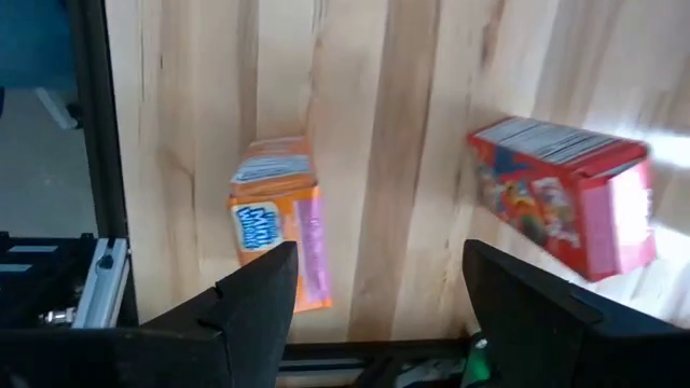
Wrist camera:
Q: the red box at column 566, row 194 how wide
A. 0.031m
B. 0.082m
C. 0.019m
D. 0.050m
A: B
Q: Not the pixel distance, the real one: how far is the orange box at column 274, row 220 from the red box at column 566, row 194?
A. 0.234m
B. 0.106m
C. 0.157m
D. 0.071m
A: C
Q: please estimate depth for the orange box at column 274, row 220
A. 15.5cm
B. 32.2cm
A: A
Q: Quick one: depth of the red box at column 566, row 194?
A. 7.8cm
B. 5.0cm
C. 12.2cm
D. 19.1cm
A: D
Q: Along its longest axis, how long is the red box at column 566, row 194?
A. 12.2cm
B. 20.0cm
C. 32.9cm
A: A
